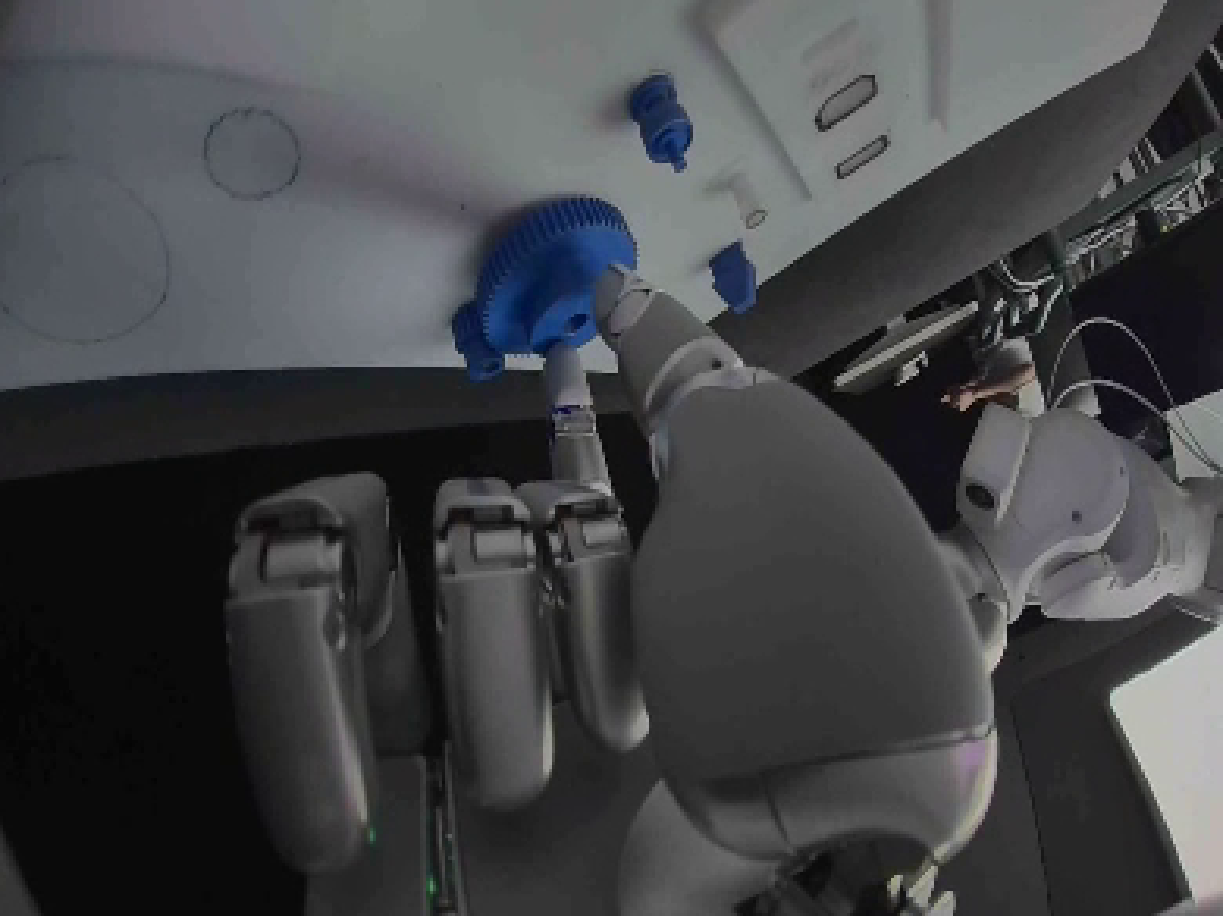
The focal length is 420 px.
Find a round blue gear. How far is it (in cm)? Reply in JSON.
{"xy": [537, 280], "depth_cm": 13.5}
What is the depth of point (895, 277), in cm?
36.3
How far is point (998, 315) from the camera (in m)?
1.122
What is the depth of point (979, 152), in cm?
19.0
